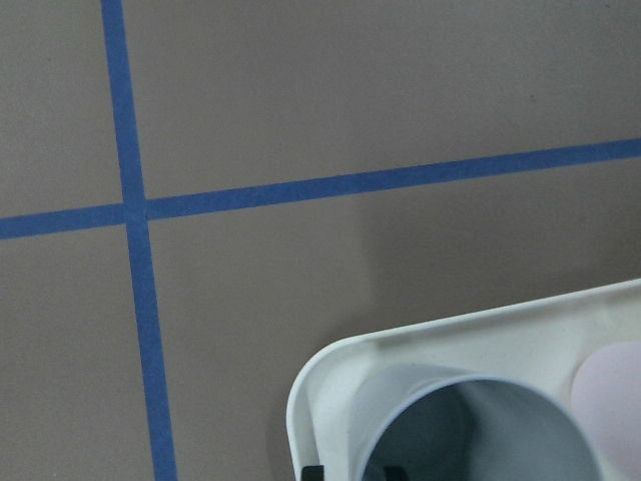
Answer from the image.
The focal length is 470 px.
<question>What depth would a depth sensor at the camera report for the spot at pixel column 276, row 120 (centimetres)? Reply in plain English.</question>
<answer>I'd say 22.7 cm.</answer>
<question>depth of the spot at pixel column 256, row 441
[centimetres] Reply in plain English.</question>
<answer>Looks like 21.2 cm.</answer>
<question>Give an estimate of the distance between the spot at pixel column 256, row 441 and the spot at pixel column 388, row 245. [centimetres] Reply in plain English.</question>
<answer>My estimate is 10.9 cm.</answer>
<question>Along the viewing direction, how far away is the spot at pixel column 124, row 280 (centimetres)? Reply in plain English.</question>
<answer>The camera is 21.3 cm from the spot at pixel column 124, row 280.</answer>
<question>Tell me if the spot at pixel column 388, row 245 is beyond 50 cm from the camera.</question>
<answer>no</answer>
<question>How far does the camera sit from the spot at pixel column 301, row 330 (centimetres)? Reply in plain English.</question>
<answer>Roughly 21.9 cm.</answer>
